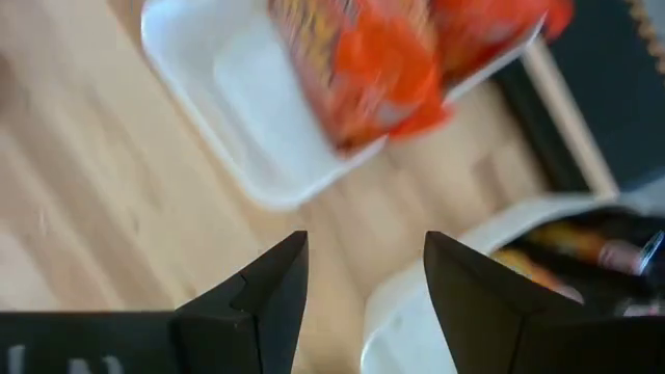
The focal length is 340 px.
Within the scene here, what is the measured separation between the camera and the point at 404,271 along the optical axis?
0.280 metres

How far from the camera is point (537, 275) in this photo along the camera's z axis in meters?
0.203

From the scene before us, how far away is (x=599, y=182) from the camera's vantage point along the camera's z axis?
255 millimetres

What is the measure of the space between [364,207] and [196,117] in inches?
6.05

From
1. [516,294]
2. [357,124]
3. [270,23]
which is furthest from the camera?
[270,23]

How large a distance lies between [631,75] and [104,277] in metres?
0.461

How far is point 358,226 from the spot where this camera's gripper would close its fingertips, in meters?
0.169

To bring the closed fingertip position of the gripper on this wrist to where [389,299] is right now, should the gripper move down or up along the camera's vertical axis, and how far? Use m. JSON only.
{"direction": "down", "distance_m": 0.071}

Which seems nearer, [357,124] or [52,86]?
[357,124]

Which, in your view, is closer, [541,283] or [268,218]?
[541,283]

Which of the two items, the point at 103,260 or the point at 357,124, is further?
the point at 103,260

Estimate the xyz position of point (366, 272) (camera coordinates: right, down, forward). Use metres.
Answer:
(0.025, 0.068, 0.281)

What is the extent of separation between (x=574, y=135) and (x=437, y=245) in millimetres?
232

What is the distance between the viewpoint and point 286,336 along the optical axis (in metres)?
0.078

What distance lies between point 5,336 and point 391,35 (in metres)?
0.163

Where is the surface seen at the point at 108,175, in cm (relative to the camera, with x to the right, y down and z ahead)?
(-18.9, -1.3, 27.5)

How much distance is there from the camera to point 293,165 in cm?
27.1

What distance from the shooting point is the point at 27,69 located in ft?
0.875

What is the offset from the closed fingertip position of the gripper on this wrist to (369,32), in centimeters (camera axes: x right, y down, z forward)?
(0.5, -9.5, 5.3)

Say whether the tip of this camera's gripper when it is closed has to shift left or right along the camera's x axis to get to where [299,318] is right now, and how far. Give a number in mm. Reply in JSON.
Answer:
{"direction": "left", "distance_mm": 21}

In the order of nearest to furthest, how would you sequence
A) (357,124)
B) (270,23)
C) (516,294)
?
(516,294), (357,124), (270,23)

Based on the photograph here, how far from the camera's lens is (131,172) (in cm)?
27.5

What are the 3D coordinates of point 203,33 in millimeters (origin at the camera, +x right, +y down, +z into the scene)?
(-105, -124, 262)

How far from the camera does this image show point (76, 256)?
0.282 meters

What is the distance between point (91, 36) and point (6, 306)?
9.46 inches

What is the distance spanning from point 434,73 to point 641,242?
0.459 ft

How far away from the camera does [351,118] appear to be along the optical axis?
19.7 cm
